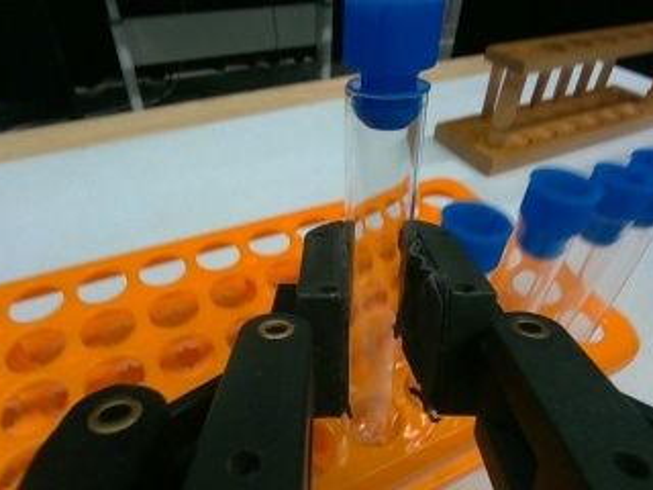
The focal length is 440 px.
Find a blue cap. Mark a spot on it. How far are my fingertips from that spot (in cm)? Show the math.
Where the fingertips would meet: at (372, 275), depth ≈ 11.4 cm
Blue cap: at (476, 223), depth ≈ 9.0 cm
Forward = object depth - fingertip depth = 9.0 - 11.4 = -2.4 cm
Right of the fingertips ≈ 1.9 cm
Down from the fingertips ≈ -1.2 cm
Straight-line distance = √(forward² + right² + down²) = √((-2.4)² + 1.9² + (-1.2)²) = 3.3 cm
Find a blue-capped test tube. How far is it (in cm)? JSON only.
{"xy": [562, 197], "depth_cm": 10.1}
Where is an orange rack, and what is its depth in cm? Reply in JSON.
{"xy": [129, 319], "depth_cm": 16.1}
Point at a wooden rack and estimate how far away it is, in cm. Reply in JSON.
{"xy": [531, 127], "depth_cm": 37.0}
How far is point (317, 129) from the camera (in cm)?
38.3
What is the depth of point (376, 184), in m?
0.070
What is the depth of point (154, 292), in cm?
16.7
